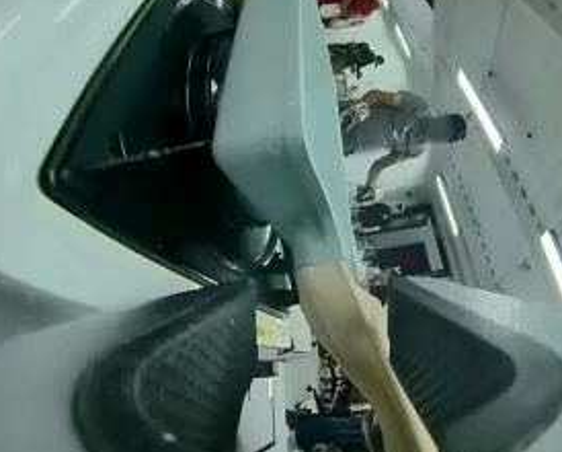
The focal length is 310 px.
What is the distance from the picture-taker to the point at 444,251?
409.1cm

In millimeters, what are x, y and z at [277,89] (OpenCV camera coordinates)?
(-2, -45, 97)

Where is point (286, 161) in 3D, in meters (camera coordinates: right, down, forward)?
(0.001, -0.020, 0.095)

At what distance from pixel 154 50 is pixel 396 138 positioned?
1.83 m

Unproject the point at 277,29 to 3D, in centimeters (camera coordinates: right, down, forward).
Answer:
(-0.3, -7.9, 11.0)

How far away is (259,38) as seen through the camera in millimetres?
112

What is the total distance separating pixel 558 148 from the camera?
2.08 meters

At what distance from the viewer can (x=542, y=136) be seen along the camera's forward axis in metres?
2.28

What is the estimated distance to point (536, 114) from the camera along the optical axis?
2267 mm

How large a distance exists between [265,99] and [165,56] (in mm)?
58

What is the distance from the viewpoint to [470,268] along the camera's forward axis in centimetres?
388.2

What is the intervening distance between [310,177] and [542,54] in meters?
3.18

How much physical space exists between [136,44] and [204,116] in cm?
4.6

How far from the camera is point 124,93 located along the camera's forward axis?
98 millimetres

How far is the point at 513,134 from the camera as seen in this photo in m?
2.82

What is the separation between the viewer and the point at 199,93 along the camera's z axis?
13.5 cm
